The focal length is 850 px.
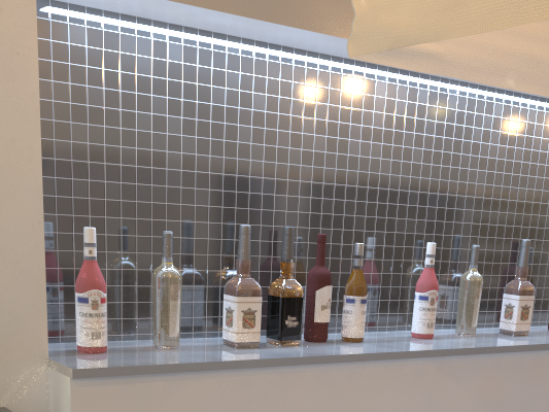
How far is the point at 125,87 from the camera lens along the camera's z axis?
1400 mm

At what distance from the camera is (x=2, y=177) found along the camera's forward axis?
117 centimetres

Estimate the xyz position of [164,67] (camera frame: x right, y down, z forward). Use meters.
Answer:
(-0.17, -0.19, 1.44)

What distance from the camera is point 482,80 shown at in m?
0.82

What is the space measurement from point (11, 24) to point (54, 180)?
0.23m

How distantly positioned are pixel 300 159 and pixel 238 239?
0.60 feet

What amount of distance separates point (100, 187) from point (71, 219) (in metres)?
0.07

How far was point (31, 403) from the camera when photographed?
3.87 ft

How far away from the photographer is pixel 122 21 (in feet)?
4.59

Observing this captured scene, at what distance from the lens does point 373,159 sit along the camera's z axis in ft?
5.48

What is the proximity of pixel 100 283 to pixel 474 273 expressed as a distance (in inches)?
30.8

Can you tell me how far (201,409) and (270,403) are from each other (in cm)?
12

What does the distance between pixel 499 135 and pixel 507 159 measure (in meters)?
0.05

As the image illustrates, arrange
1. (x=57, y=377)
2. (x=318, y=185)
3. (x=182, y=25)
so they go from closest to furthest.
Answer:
1. (x=57, y=377)
2. (x=182, y=25)
3. (x=318, y=185)

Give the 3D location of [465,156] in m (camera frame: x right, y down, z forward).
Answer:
(0.38, -0.09, 1.80)

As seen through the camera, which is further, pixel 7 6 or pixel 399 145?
pixel 399 145

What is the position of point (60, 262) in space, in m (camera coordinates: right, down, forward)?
(-0.32, 0.09, 1.34)

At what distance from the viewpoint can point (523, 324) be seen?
1.76 meters

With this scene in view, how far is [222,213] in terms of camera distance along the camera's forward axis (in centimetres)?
149

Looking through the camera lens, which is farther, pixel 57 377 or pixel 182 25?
pixel 182 25

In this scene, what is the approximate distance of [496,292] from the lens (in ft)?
6.16

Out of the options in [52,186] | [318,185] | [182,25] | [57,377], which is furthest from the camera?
[318,185]

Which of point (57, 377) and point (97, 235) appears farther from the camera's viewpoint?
point (97, 235)
